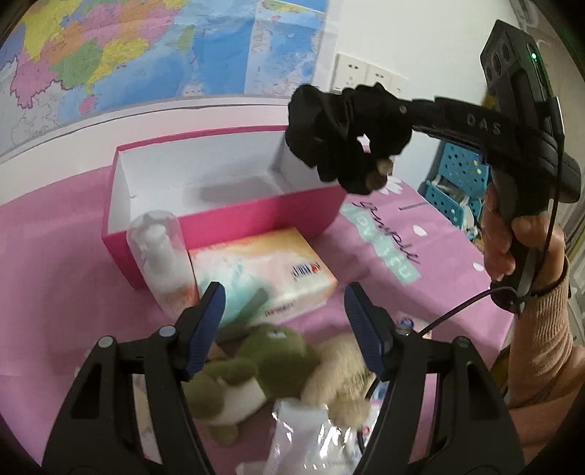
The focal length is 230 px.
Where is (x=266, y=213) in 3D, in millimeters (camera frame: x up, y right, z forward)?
(17, -18, 221)

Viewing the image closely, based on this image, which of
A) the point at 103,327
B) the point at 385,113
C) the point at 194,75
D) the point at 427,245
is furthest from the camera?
the point at 427,245

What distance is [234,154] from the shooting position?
0.33 meters

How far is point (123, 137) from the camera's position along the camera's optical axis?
0.27 meters

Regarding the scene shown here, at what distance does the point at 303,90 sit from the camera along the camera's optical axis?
5.06 inches

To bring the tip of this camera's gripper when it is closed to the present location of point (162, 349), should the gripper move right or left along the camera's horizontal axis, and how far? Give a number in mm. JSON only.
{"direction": "left", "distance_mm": 41}

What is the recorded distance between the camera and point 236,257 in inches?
8.04

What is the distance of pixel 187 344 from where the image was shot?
67 mm

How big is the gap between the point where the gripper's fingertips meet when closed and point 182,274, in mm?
76

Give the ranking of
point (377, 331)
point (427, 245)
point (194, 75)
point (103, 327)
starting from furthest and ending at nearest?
1. point (427, 245)
2. point (194, 75)
3. point (103, 327)
4. point (377, 331)

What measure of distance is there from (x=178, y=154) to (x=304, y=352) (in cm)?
29.0

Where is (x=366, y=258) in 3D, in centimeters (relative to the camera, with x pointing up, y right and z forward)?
(-4.0, 11.6, 30.1)

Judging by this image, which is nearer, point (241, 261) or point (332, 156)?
point (332, 156)

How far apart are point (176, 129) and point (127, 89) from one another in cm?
11.2

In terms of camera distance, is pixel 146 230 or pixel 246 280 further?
pixel 246 280

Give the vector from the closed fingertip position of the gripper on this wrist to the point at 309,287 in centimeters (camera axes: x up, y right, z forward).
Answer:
(-1.4, 2.2, 5.9)

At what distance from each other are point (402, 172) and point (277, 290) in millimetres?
679

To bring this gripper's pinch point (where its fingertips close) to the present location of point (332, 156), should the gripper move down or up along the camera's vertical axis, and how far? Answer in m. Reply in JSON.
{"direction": "up", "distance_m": 0.085}

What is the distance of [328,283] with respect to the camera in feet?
0.64

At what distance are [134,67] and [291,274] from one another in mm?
350

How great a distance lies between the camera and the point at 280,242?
0.23m

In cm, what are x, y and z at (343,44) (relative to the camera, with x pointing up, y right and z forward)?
(35.7, 11.4, 31.1)

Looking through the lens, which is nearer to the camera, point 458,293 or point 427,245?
point 458,293

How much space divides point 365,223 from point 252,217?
0.22 m

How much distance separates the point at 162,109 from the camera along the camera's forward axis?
27.3 centimetres

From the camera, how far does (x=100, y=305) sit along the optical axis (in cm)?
18.2

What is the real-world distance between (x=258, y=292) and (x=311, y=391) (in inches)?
3.57
